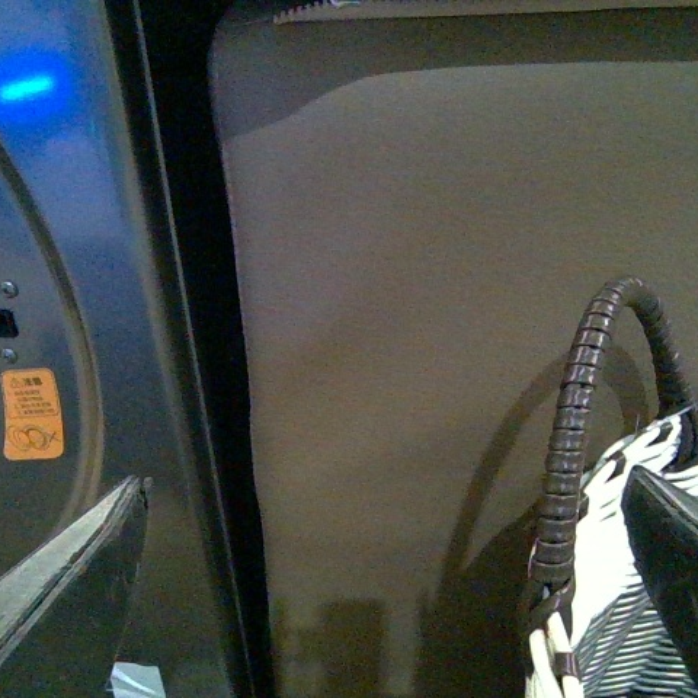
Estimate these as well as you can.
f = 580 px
(1) How far does the hand need to go straight ahead to be even with the brown wrapped handle seen at [576, 436]?
Solution: about 2.4 in
(2) For alignment with the woven basket seen at [695, 537], would you move the gripper left or right?
Solution: right
(3) Am I to the right of the brown wrapped handle seen at [576, 436], meaning I should slide left?
Solution: no
